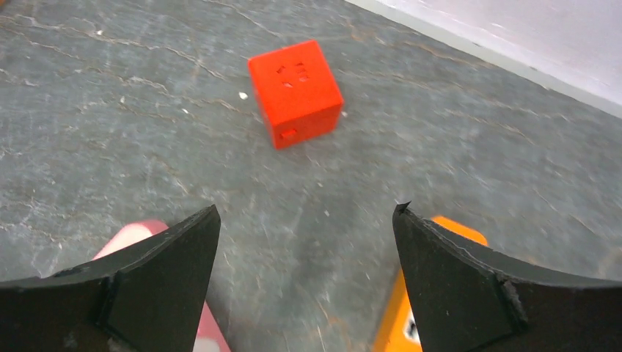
How much further along its pointing direction must the tool tip go to reach the level of the red cube socket?
A. 494 millimeters
B. 995 millimeters
C. 122 millimeters
D. 246 millimeters
C
lateral offset of the red cube socket from the gripper fingers?
8 millimeters left.
